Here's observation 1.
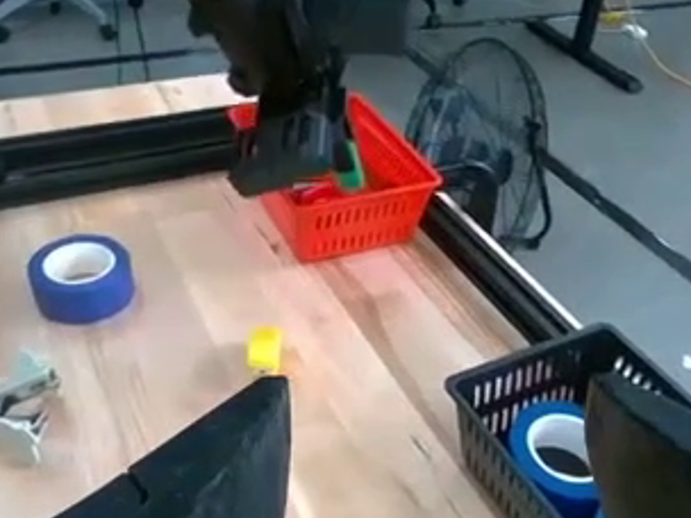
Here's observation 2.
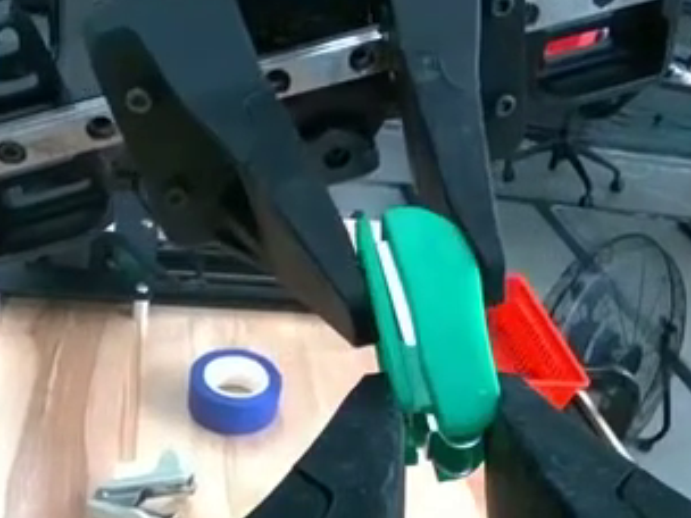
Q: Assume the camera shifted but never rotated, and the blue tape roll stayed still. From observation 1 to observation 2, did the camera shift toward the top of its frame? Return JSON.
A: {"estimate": "yes"}
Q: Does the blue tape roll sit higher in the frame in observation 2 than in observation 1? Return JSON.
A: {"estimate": "no"}
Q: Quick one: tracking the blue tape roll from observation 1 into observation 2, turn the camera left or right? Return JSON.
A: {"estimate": "right"}
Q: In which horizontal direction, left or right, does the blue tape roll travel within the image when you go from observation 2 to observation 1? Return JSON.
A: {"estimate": "left"}
